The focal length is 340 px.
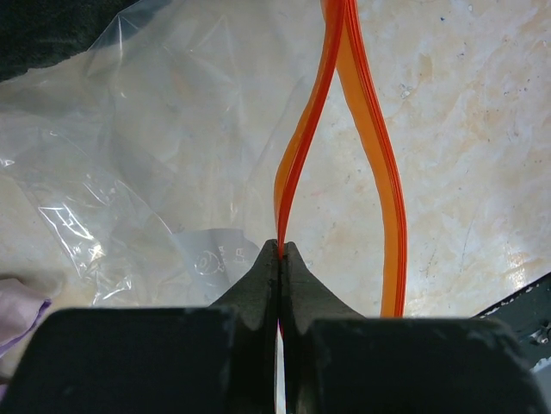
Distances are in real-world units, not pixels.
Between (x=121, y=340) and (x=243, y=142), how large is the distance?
24.2 centimetres

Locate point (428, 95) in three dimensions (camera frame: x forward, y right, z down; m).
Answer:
(0.286, 0.127, -0.096)

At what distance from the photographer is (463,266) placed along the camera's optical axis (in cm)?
35.1

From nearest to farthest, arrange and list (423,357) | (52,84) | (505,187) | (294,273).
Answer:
(423,357) < (294,273) < (52,84) < (505,187)

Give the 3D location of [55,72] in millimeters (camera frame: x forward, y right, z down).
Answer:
(224, -151, -91)

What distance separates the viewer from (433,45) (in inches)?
10.76

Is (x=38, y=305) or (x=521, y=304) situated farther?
(x=521, y=304)

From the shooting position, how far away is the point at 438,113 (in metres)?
0.29

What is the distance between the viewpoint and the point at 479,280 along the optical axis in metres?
0.36

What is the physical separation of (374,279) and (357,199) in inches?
3.42

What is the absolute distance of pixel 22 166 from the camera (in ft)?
0.78

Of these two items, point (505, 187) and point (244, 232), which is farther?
point (505, 187)

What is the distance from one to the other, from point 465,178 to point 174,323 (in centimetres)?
34.4

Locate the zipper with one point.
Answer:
(373,129)

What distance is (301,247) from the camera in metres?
0.30

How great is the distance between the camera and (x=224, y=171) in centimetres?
26.9

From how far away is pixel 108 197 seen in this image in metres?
0.26

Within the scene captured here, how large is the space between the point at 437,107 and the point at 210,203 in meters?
0.21
